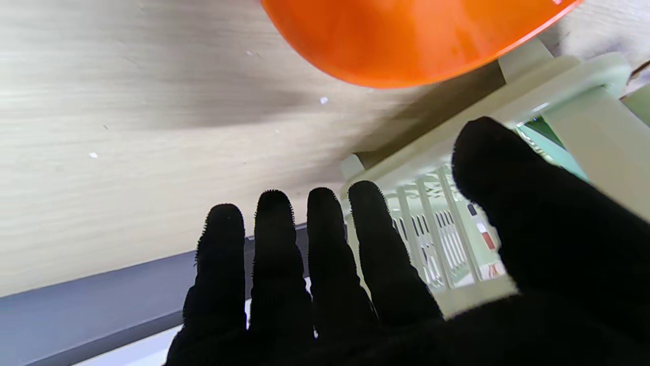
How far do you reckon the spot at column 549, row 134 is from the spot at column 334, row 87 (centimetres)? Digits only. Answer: 15.2
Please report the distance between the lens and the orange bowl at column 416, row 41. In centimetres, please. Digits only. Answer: 12.8
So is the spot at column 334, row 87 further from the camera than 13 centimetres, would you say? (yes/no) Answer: yes
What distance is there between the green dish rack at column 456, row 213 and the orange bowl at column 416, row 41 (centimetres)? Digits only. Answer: 14.2
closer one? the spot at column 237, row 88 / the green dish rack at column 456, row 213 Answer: spot at column 237, row 88
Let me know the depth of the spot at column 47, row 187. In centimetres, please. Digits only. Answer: 19.0
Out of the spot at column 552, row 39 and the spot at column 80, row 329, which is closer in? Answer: spot at column 552, row 39
